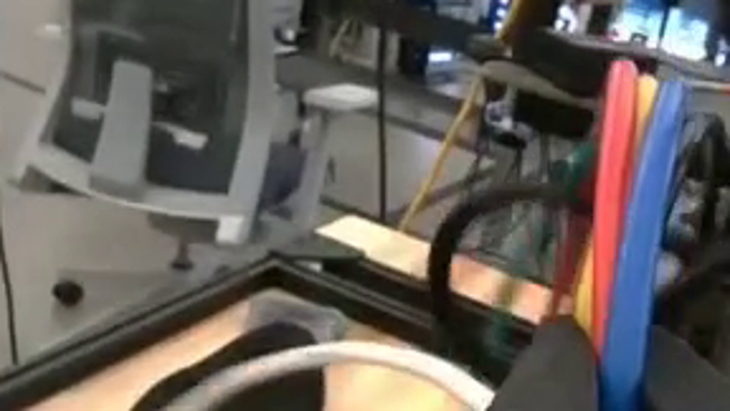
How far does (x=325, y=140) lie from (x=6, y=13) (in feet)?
9.32

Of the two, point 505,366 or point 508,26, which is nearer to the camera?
point 505,366

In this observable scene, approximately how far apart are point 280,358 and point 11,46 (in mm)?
3665

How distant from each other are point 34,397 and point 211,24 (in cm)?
119.9

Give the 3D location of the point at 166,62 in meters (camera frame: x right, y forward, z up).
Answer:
(-0.370, 1.699, 0.276)

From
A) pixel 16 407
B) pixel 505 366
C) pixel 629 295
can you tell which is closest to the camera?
pixel 629 295

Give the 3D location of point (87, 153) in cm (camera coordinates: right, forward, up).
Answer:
(-53.1, 176.6, 10.1)

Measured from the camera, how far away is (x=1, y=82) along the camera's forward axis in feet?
11.54

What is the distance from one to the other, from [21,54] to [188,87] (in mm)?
2432

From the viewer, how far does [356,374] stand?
24.00 inches

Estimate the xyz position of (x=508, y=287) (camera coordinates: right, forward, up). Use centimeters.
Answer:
(13.4, 75.4, -7.7)

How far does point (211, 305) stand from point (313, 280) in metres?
0.08

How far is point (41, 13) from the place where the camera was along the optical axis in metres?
4.17

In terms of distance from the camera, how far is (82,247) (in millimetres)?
2440

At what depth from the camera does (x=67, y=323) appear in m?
2.10

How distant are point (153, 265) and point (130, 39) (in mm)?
804

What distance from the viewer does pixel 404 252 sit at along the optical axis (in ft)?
2.59

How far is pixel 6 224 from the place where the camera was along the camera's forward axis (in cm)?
251.2

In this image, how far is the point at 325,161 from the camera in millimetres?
1821

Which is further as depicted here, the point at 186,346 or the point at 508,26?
the point at 508,26

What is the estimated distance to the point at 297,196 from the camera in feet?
5.98

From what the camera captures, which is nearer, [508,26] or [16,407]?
[16,407]

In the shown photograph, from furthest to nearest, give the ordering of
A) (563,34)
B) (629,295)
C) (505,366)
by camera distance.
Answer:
(563,34) > (505,366) > (629,295)
